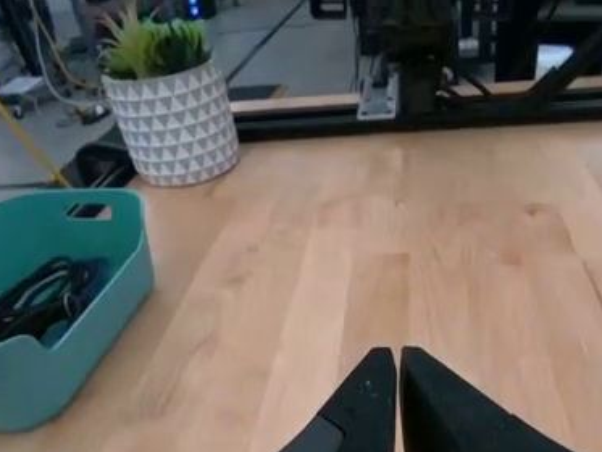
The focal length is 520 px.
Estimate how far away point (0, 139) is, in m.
3.528
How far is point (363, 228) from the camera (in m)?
0.498
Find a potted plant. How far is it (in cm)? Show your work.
Pixel: (162, 76)
Edge pixels: (112, 107), (217, 68)
Span in the image = sqrt((217 - 112)^2 + (107 - 68)^2) = 112 px
True span: about 12.1 cm
Distance = focal length * true span / span in the image = 520 * 12.1 / 112 = 56.2 cm
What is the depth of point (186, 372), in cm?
36.5
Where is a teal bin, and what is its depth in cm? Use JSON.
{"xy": [0, 388], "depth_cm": 30.3}
